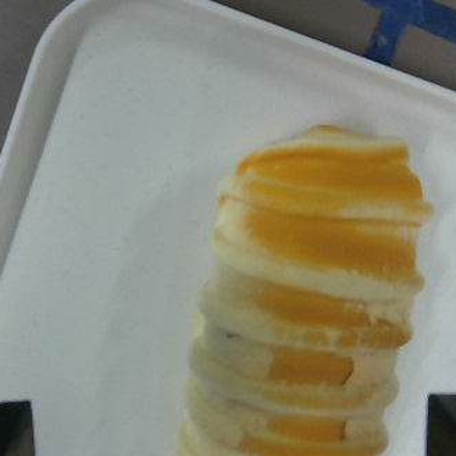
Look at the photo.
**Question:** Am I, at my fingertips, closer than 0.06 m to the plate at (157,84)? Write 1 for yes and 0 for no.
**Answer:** 0

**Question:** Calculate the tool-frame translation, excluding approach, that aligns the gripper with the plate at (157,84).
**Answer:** 0.019 m to the left, 0.082 m up

